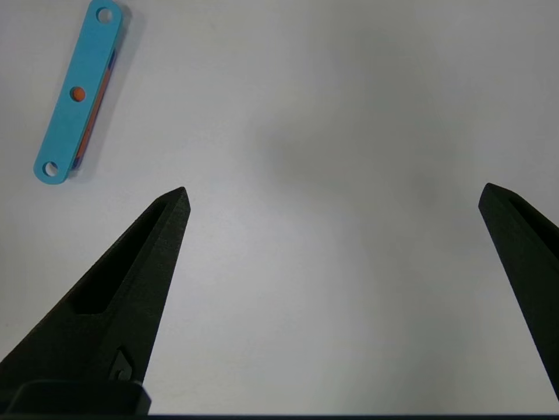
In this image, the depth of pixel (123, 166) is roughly 0.26 m.
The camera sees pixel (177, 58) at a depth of 0.25 m.
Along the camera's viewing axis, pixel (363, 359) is 0.28 m out.
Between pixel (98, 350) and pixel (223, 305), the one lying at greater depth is pixel (223, 305).
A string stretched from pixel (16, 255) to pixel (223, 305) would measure 0.14 m.
